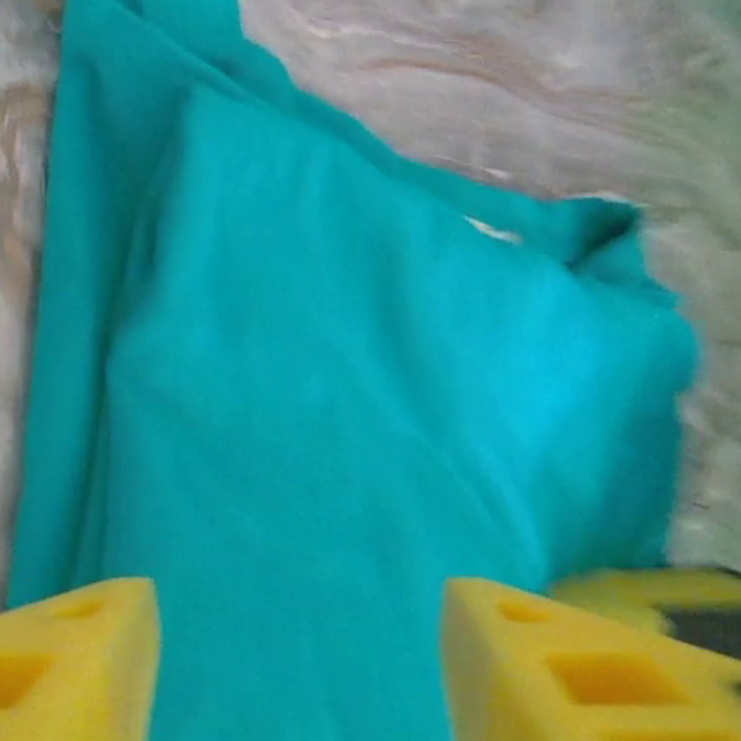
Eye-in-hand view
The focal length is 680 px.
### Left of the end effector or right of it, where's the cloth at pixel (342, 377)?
Right

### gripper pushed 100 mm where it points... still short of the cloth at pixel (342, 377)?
No

